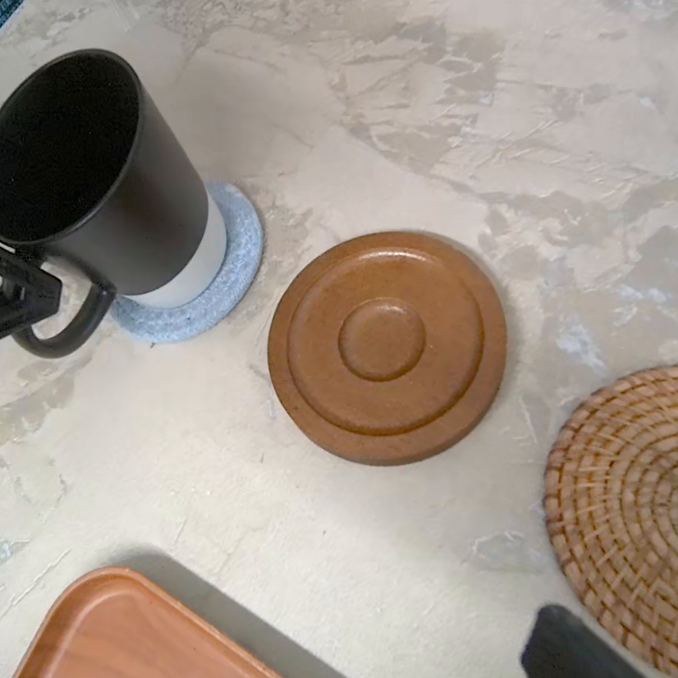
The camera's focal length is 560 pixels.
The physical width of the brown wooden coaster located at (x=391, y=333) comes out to one hundred seven millimetres.
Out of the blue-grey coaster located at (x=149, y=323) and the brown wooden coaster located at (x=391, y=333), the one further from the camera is the blue-grey coaster.
